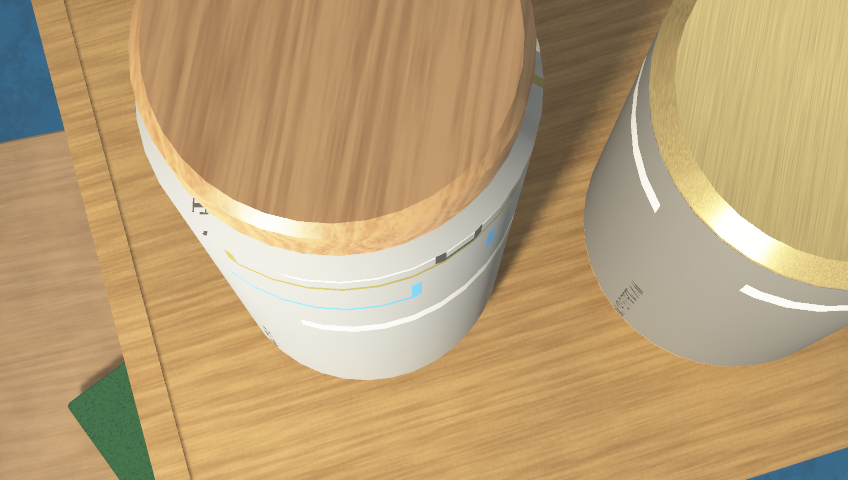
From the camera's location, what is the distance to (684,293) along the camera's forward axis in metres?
0.287

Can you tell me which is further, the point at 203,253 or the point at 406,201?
the point at 203,253

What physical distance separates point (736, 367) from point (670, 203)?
4.09 inches

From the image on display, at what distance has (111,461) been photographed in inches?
36.77

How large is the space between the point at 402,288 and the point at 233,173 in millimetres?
44

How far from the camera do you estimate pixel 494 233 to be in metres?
0.239

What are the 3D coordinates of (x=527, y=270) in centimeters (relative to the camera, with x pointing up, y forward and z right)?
(-0.8, 35.0, 2.7)

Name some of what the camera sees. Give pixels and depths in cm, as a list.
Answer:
- jar (344, 161): 20.0 cm

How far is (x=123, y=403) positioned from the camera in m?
0.943

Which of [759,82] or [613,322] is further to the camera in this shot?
[613,322]

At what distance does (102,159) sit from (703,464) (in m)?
0.176

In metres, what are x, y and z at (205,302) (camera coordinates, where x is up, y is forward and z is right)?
(-0.016, 0.348, -0.057)

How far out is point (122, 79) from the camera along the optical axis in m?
0.362

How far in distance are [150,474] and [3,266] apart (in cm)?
20.0

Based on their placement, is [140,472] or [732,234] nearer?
[732,234]

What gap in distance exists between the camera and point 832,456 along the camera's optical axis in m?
1.884

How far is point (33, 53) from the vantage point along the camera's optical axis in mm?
2015

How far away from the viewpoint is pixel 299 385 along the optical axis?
0.343m
